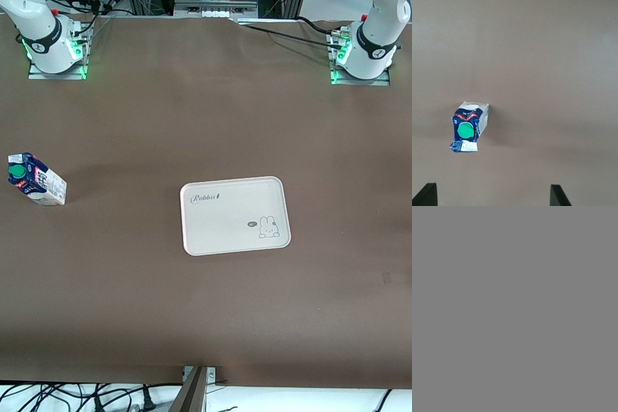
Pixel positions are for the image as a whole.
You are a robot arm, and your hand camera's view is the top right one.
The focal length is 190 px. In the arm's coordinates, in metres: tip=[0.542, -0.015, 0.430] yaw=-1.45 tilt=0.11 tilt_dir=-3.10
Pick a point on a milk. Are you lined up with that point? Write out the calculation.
Milk: at (468, 127)
Spot straight below the gripper: (504, 106)
Offset right in the picture ≈ -0.070 m
Offset up in the picture ≈ -0.012 m
Picture right, in the arm's axes = (cos(yaw), sin(yaw)) = (cos(-1.45), sin(-1.45)) = (0.121, -0.993)
Picture up, in the arm's axes = (-sin(yaw), cos(yaw)) = (0.993, 0.121)
Move = offset right × picture right + offset up × picture up = -0.070 × (0.121, -0.993) + (-0.012) × (0.993, 0.121) = (-0.020, 0.068) m
Target = tip + move = (0.542, -0.015) + (-0.020, 0.068) = (0.522, 0.053) m
Length of the move = √((-0.020)² + 0.068²) = 0.071 m
Lined up (within 0.02 m)? 0.071 ≥ 0.02, so no
